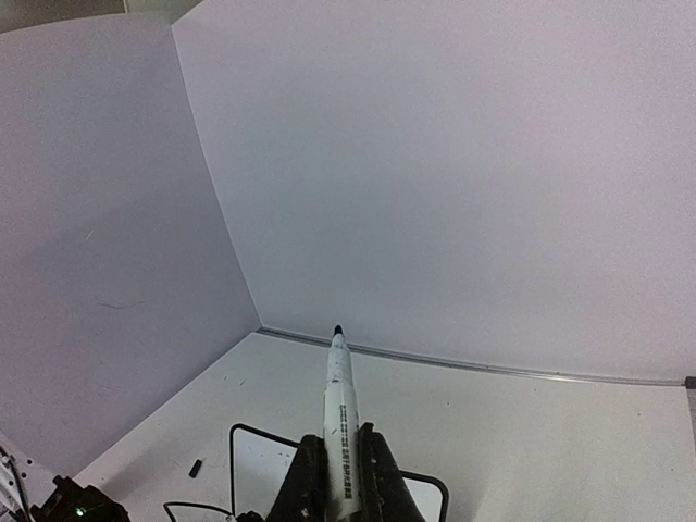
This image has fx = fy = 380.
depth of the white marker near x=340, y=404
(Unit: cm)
10.2 cm
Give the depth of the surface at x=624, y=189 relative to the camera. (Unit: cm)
45.0 cm
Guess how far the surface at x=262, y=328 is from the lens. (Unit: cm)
113.2 cm
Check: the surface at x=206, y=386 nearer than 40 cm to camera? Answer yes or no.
no
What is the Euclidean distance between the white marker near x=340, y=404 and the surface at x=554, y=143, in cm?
55.2 cm
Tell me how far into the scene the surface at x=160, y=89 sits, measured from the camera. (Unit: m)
0.829 m
